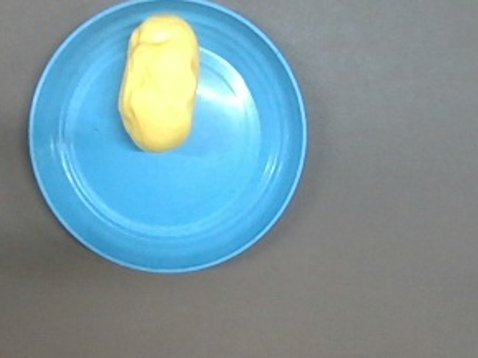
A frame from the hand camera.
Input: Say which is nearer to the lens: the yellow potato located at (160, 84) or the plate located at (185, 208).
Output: It looks like the yellow potato is nearer.
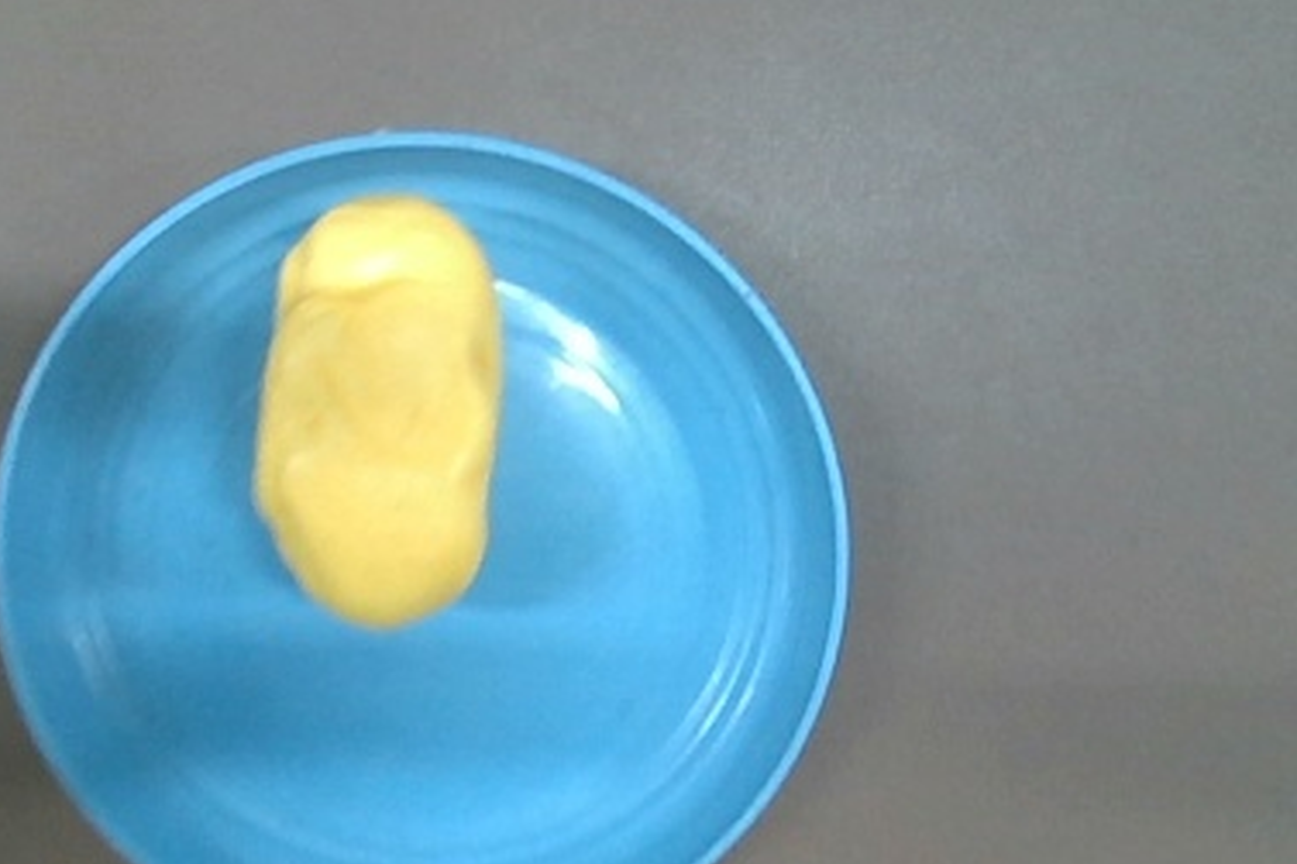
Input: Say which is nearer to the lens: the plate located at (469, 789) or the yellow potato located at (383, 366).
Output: It looks like the yellow potato is nearer.
